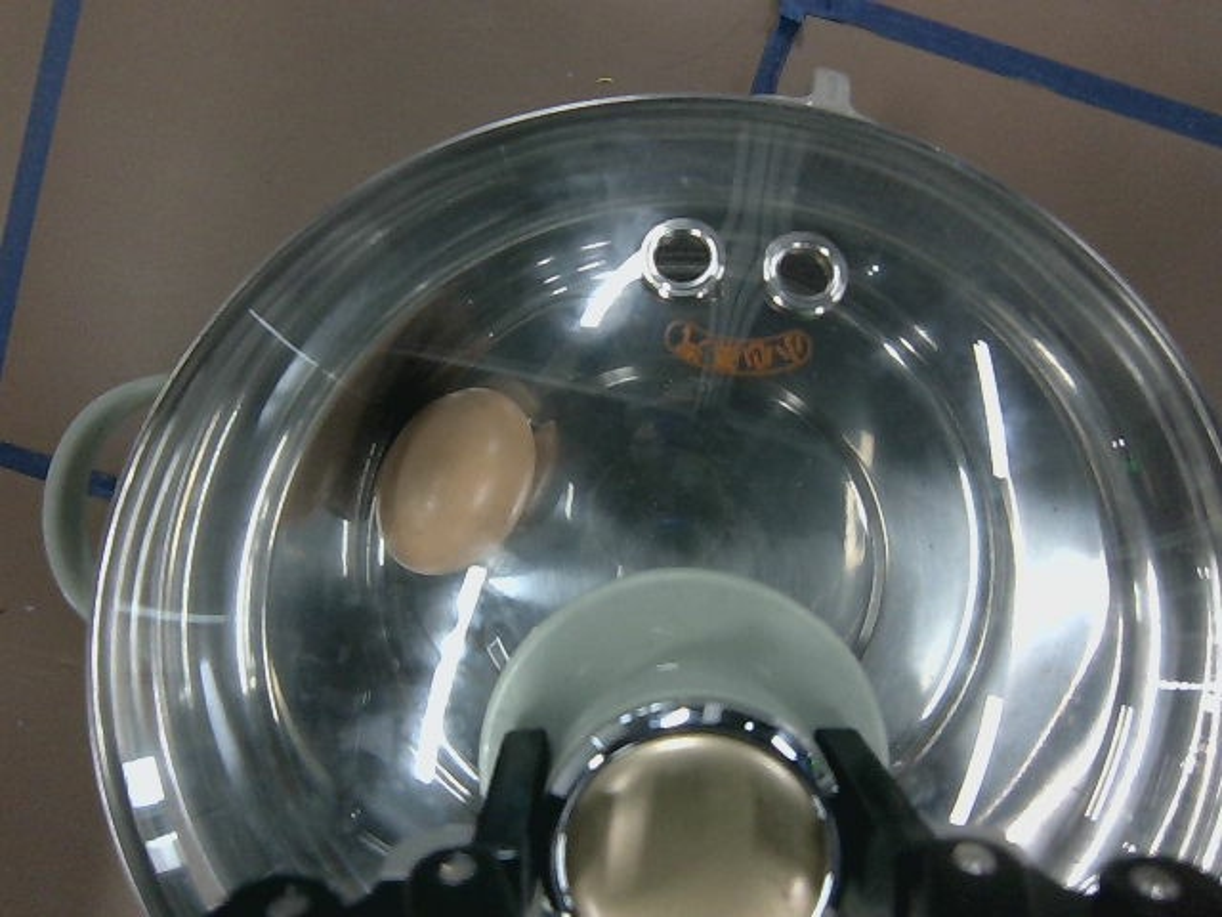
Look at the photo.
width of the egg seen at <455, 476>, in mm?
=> 40 millimeters
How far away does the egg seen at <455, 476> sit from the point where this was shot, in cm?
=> It's roughly 24.5 centimeters from the lens.
